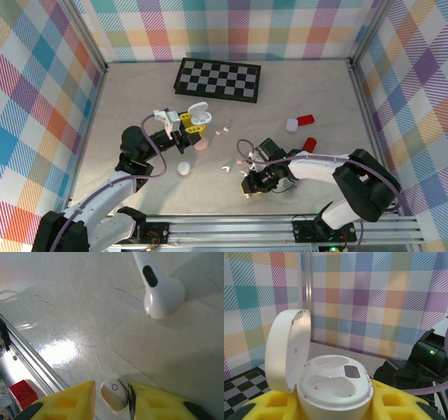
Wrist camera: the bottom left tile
Query: For this image, determine the depth of the white earbud located at (x=114, y=394). (Unit: centimetres)
Result: 8.8
Query: Estimate the distance that separates the point at (x=132, y=337) and the red brick located at (x=21, y=393). (Unit: centimetres)
Result: 30.8
Query: Which of these is closer to the viewer: the red brick located at (x=21, y=393) or the point at (x=31, y=260)?
Result: point at (x=31, y=260)
Query: Give me the direct distance from the point at (x=73, y=337) to the white earbud located at (x=114, y=394). (Unit: centimetres)
Result: 5.7
Query: Which is closer: the point at (x=132, y=337), the point at (x=80, y=341)?
Result: point at (x=132, y=337)
